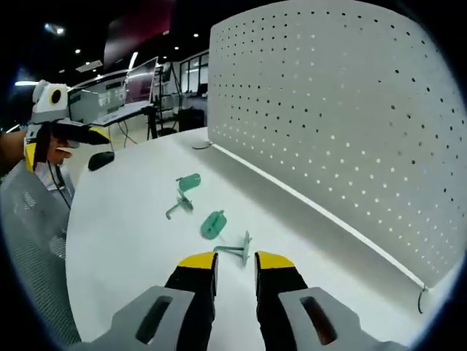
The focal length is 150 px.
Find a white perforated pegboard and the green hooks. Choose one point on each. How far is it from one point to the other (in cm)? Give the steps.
White perforated pegboard: at (343, 117), depth ≈ 15.9 cm
Green hooks: at (212, 224), depth ≈ 20.2 cm
Gap across the image ≈ 22.8 cm
Depth gap = 20.2 − 15.9 = 4.3 cm
Distance = √(gap across the image² + depth gap²) = √(22.8² + 4.3²) = 23.2 cm
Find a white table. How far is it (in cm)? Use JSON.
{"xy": [117, 241], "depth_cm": 15.9}
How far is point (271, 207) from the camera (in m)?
0.246
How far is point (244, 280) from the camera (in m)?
0.145
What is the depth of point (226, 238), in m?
0.193
